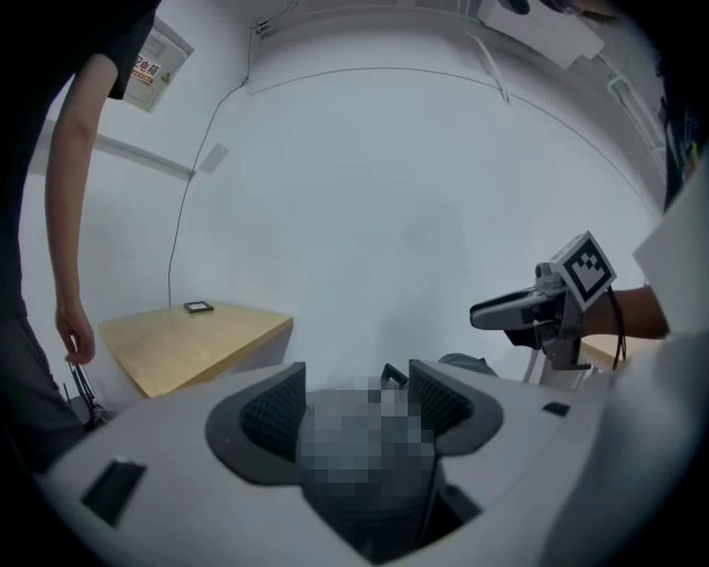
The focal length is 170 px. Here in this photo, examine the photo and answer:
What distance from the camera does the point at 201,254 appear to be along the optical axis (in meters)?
0.765

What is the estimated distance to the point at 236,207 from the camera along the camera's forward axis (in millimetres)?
716

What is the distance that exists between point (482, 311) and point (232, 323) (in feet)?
2.431

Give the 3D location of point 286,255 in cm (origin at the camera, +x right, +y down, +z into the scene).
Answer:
(-30.5, -12.7, 71.2)

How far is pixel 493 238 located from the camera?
22.65 inches

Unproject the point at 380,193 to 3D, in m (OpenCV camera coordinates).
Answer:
(0.105, -0.366, 0.624)

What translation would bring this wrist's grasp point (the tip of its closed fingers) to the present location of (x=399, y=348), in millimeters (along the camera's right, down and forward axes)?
(187, 230, 577)

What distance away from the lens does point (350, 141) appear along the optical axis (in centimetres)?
60.6

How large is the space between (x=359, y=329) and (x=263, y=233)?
2.065 feet

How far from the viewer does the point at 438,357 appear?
66.6 centimetres

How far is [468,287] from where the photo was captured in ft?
2.031

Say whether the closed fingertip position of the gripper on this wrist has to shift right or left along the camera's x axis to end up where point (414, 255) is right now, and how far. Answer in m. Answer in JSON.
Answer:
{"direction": "right", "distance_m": 0.231}

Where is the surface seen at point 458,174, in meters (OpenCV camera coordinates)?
(0.434, -0.459, 0.562)

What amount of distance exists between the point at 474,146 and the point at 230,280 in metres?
1.353

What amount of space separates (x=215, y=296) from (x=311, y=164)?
863mm

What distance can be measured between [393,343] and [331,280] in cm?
38.1

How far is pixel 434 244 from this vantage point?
2.031 feet

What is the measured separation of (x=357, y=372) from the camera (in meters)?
0.726

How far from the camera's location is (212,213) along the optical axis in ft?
2.414

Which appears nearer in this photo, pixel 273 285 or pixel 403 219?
pixel 403 219

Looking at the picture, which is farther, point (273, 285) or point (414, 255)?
point (273, 285)

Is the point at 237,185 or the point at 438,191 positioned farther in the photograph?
the point at 237,185

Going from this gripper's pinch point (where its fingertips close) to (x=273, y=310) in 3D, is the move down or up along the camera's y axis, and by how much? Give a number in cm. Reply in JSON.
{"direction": "down", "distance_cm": 7.8}

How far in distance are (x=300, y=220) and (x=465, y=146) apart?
2.670 ft

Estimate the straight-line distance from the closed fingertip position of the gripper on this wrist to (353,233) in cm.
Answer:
60.8
